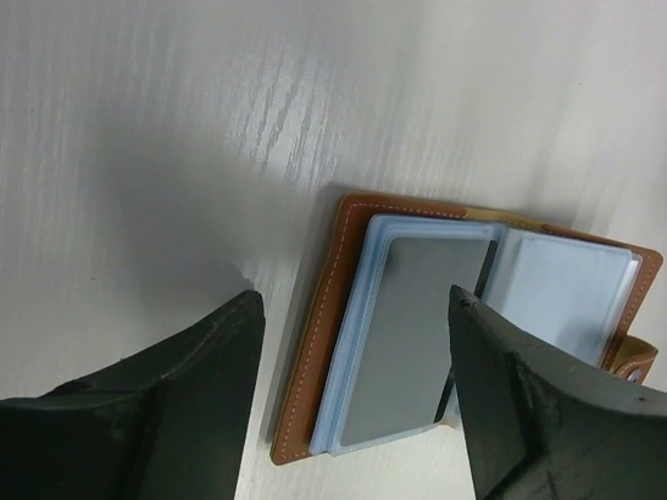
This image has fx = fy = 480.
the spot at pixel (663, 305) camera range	0.305 m
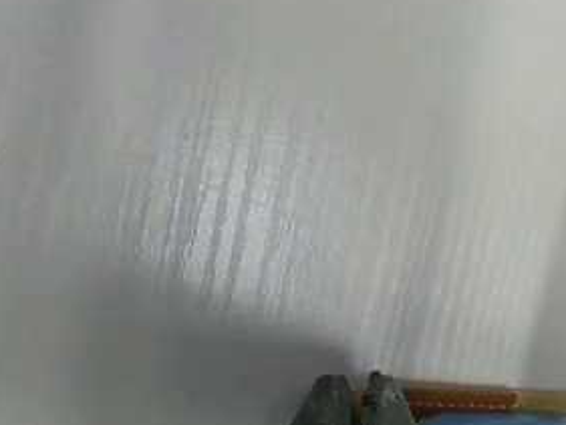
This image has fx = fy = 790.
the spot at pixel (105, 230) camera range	0.124 m
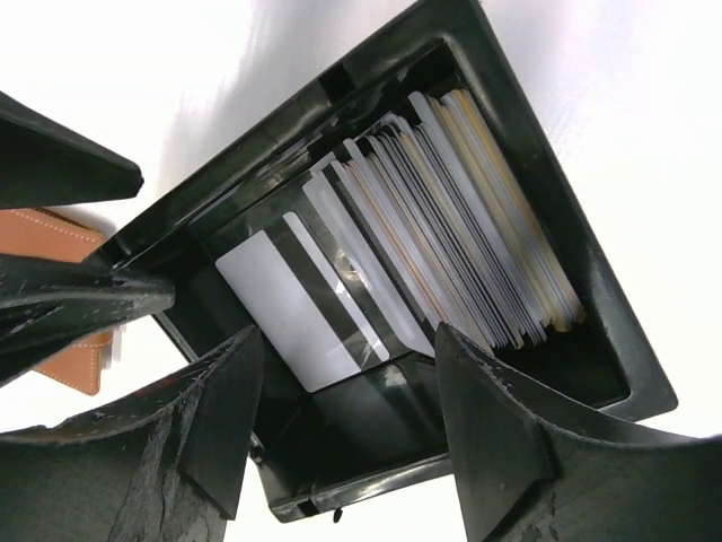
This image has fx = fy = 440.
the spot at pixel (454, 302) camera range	0.158 m
